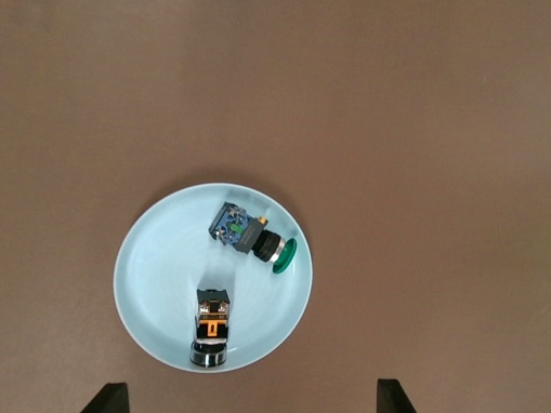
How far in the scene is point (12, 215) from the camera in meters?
0.357

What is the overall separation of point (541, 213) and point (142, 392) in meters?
0.497

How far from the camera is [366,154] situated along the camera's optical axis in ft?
1.412

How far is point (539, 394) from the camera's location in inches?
21.45

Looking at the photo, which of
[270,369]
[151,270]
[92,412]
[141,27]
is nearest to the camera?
[92,412]

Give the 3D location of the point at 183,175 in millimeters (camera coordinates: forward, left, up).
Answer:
(388, 84, 28)

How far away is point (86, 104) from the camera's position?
1.179 feet

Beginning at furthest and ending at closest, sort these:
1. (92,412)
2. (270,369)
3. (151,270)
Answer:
(270,369) → (151,270) → (92,412)

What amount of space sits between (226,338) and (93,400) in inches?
10.32

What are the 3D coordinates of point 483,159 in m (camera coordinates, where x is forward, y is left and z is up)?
(0.467, -0.233, 0.052)

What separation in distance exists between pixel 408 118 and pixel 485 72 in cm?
10.3

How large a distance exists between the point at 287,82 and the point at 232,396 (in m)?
0.324

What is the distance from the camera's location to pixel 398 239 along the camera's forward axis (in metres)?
0.455

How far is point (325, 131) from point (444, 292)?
23.8 centimetres

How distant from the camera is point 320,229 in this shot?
1.410ft

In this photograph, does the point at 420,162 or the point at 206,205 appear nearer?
the point at 206,205

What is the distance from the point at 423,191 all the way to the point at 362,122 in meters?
0.105

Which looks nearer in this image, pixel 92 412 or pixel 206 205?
pixel 92 412

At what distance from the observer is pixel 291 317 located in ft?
1.382

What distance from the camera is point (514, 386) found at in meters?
0.531

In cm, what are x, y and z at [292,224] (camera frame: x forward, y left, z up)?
(40.1, -1.7, -1.7)

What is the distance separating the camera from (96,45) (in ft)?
1.165

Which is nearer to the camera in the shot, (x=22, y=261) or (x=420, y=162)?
(x=22, y=261)
